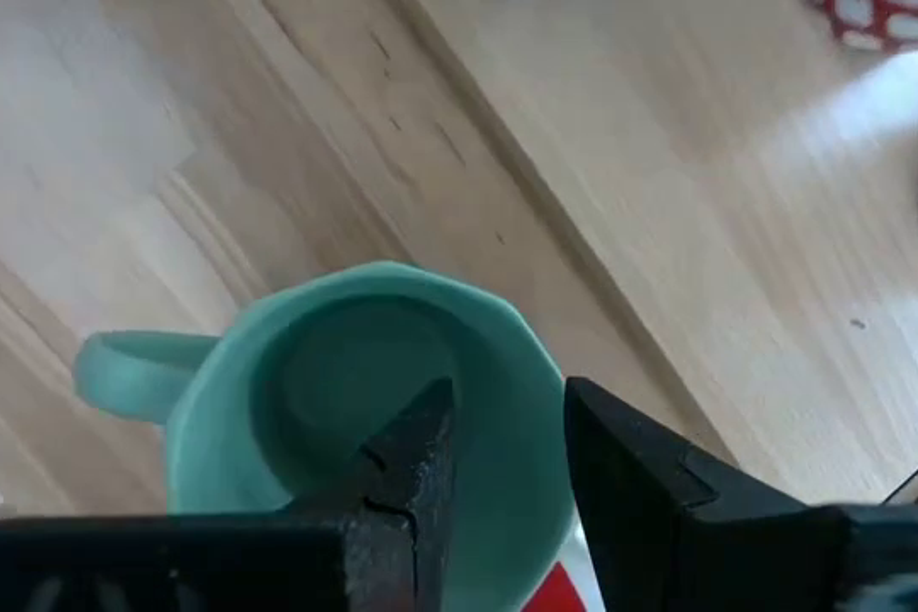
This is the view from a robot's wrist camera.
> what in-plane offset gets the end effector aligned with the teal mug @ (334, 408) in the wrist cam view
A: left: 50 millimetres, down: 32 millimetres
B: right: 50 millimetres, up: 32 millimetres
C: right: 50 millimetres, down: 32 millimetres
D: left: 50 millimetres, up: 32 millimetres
A
